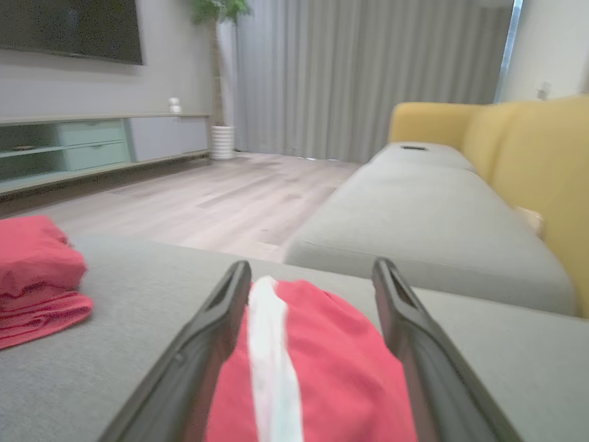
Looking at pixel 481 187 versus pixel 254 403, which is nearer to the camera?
pixel 254 403

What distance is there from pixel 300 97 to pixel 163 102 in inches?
60.20

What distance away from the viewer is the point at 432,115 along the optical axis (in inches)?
98.64

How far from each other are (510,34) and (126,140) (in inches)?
136.29

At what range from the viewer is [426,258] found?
1.824 feet

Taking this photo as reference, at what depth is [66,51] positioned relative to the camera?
2061 mm

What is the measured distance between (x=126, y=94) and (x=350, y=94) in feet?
7.320

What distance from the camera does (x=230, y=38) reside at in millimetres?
3711

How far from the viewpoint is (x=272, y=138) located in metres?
3.972

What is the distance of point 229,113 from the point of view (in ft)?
12.785

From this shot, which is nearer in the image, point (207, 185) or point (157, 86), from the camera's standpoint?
point (207, 185)

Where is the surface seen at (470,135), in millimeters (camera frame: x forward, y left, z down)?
(2154, -1260, -614)

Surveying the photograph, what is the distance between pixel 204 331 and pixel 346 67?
3812 millimetres

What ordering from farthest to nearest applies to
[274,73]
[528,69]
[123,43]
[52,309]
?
[274,73] → [123,43] → [528,69] → [52,309]

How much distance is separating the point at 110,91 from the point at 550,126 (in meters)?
2.823

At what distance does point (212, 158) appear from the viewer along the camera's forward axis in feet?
11.316

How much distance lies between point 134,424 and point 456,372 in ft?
0.212

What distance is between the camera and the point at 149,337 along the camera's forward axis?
28.5 cm

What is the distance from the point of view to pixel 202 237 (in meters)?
1.444

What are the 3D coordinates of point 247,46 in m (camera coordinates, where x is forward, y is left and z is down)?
(3.762, 0.552, -2.057)

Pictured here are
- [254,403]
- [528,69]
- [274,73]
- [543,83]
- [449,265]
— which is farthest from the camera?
[274,73]

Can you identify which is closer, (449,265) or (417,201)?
(449,265)

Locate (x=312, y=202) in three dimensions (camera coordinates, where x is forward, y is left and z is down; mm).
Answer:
(2050, -123, -120)
